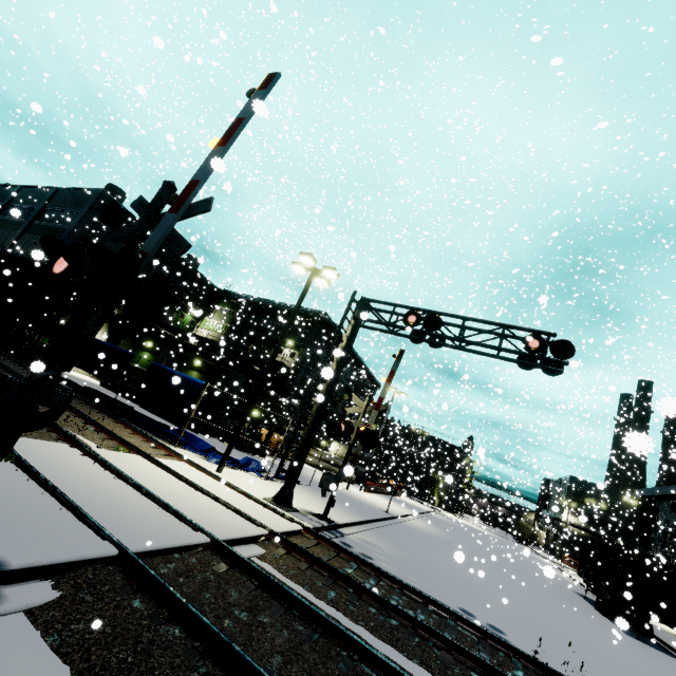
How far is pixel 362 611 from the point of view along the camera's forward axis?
23.1ft

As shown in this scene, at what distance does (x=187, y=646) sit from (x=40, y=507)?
134 inches

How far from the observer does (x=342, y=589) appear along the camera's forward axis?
25.0 ft

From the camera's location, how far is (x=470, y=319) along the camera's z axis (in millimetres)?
12492

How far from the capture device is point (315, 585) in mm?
7363

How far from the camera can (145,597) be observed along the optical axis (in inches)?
178

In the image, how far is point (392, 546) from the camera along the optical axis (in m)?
14.8

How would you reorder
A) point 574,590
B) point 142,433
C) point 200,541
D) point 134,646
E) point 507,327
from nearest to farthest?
point 134,646, point 200,541, point 507,327, point 142,433, point 574,590

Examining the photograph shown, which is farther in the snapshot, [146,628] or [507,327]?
[507,327]

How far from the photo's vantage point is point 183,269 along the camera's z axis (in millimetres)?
38250

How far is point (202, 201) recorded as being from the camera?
474cm

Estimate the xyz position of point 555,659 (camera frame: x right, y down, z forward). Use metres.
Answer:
(5.98, 8.85, 9.30)

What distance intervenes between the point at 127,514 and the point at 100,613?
269 cm

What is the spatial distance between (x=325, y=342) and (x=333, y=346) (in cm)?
2378

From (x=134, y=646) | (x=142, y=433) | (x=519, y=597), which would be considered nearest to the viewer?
(x=134, y=646)

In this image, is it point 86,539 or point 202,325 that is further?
point 202,325

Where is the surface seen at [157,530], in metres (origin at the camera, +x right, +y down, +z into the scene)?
(-3.36, 3.59, 6.30)

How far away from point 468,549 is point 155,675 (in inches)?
1050

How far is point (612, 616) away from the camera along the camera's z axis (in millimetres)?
20203

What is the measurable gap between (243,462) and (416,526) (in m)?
15.7

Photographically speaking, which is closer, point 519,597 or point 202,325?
point 519,597

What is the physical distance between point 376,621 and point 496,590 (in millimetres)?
11468

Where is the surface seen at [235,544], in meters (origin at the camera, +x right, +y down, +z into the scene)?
(-2.30, 4.62, 7.56)
